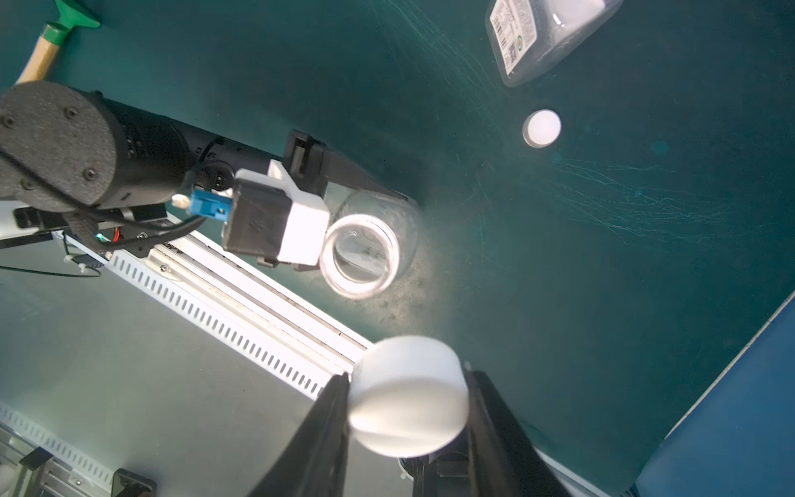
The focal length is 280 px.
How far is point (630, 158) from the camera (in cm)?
33.6
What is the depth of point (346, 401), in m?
0.084
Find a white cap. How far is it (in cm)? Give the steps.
Position in the image: (409, 408)
Edge pixels: (348, 397), (469, 397)
Size in the image = 469 - 348 = 121 px
Real size ≈ 3.6 cm
Depth = focal length × real size / size in the image = 280 × 3.6 / 121 = 8.3 cm
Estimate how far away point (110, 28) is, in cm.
37.8
